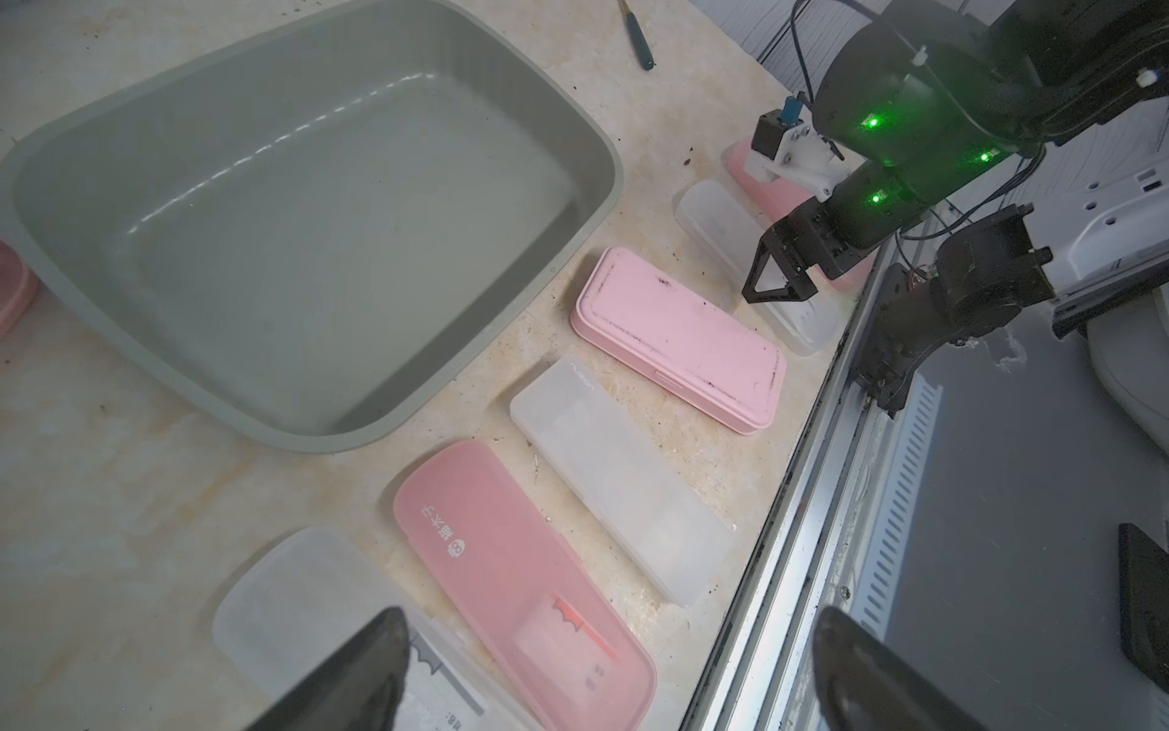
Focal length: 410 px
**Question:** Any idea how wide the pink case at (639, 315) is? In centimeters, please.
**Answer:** around 8.8 centimeters

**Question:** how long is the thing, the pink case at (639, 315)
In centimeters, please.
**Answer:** around 19.6 centimeters

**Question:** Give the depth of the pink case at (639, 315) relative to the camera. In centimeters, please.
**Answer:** around 35.2 centimeters

